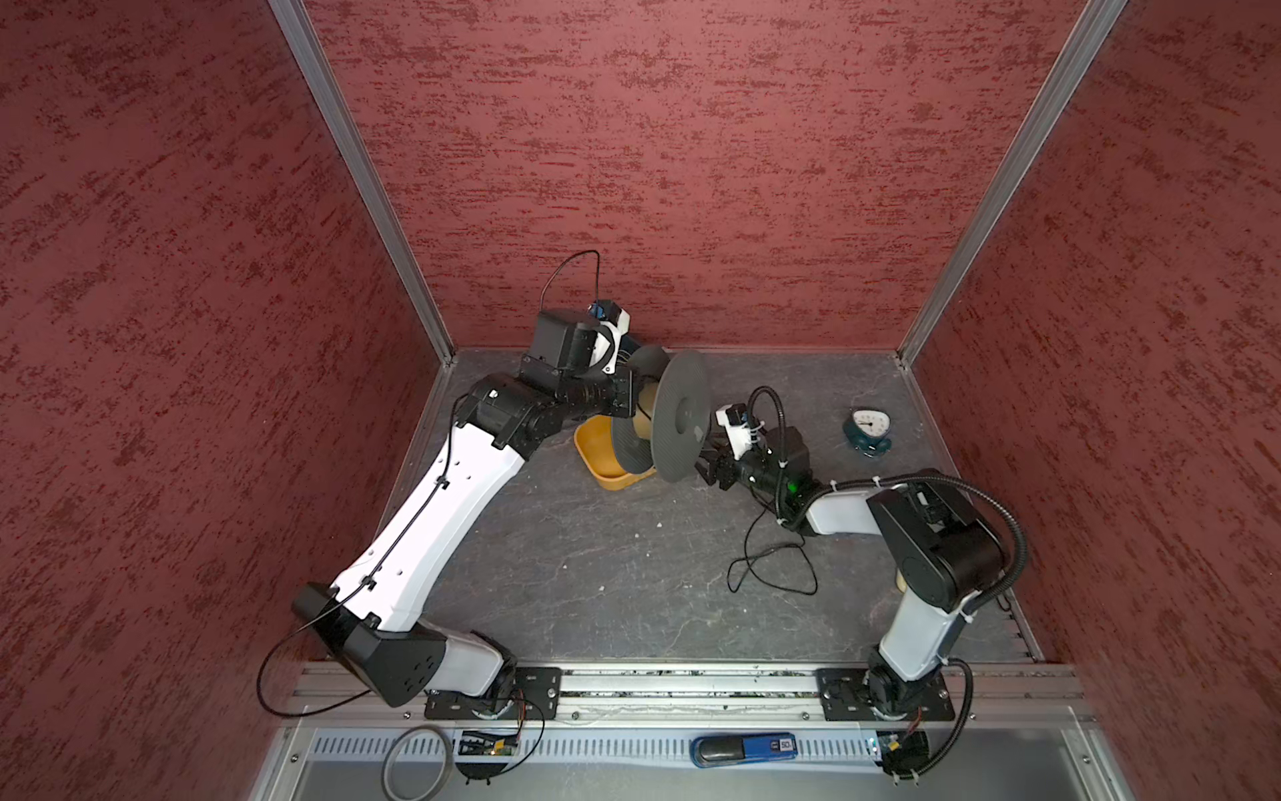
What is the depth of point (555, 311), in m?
0.528
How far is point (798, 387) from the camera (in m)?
1.164
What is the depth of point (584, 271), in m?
1.067
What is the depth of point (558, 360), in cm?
50.1
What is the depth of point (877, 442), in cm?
102.1
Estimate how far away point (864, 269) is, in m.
1.069
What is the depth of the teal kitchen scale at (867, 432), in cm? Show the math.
True size: about 10.9 cm
Edge pixels: (867, 407), (867, 456)
Size in pixels = 456 - 407 = 49 px
Focal length: about 480 px
Depth = focal length * true size / size in pixels = 480 * 10.9 / 49 = 106.8 cm
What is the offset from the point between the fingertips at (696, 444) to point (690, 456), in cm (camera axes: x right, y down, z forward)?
-1.5, 2.1, -3.0
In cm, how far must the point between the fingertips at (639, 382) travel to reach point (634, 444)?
9.3
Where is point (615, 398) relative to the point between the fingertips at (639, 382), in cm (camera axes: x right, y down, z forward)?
-2.7, 2.4, -9.5
